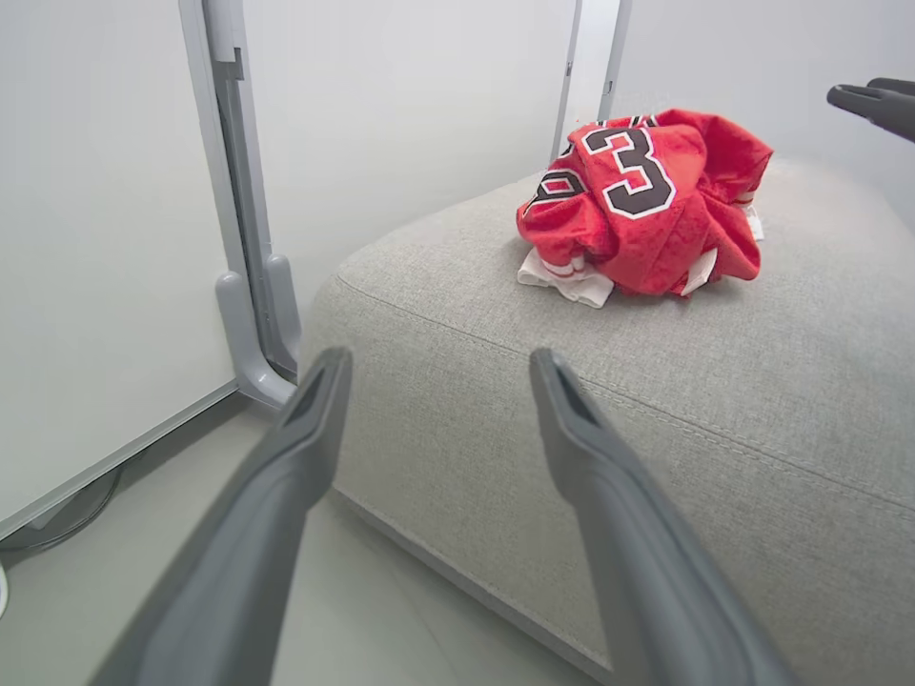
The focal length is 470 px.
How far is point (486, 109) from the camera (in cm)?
103.8
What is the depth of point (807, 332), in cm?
30.6
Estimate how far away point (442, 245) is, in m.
0.429
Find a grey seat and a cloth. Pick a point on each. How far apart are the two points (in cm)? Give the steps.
Grey seat: at (802, 392), depth ≈ 26.8 cm
Cloth: at (640, 201), depth ≈ 29.3 cm
Gap across the image ≈ 14.5 cm
Depth gap = 29.3 − 26.8 = 2.5 cm
Total distance = √(gap across the image² + depth gap²) = √(14.5² + 2.5²) = 14.7 cm
